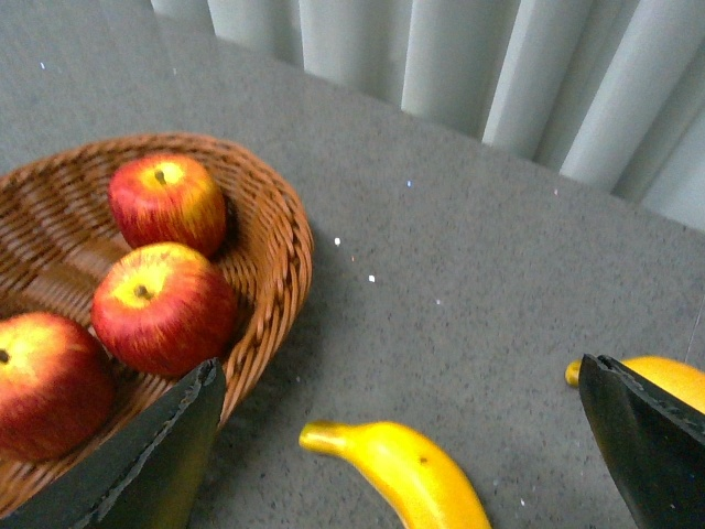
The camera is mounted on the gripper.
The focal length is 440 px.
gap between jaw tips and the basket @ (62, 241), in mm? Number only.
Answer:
309
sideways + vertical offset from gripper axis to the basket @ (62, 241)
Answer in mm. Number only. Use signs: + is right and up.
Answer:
(-219, -70)
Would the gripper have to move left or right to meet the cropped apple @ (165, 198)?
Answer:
left
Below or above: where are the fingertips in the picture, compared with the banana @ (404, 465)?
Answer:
Above
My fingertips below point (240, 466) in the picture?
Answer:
Nope
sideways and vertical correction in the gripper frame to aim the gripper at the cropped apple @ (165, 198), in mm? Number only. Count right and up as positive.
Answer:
(-122, -26)
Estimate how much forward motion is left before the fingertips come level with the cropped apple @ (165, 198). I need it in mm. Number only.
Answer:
175
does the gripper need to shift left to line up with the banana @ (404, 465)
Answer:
Nope
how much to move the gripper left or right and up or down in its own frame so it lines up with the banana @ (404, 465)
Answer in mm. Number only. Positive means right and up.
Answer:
(17, -119)
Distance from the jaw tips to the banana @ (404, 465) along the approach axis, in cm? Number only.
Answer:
6.0
